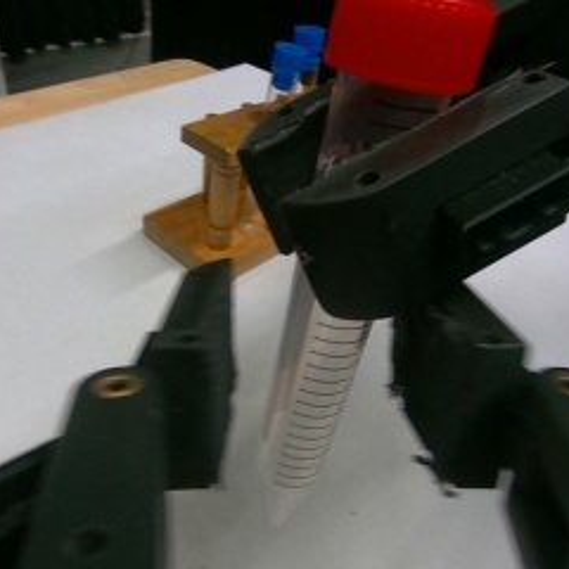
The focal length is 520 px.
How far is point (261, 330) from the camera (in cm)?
27.5
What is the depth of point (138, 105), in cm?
47.3
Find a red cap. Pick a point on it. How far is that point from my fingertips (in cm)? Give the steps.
Where the fingertips would meet: pixel (315, 315), depth ≈ 11.2 cm
Red cap: pixel (408, 43), depth ≈ 5.9 cm
Ahead = object depth - fingertip depth = 5.9 - 11.2 = -5.3 cm
Right of the fingertips ≈ 0.6 cm
Down from the fingertips ≈ -3.4 cm
Straight-line distance = sqrt(ahead^2 + right^2 + down^2) = sqrt((-5.3)^2 + 0.6^2 + (-3.4)^2) = 6.3 cm
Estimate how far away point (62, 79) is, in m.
2.023
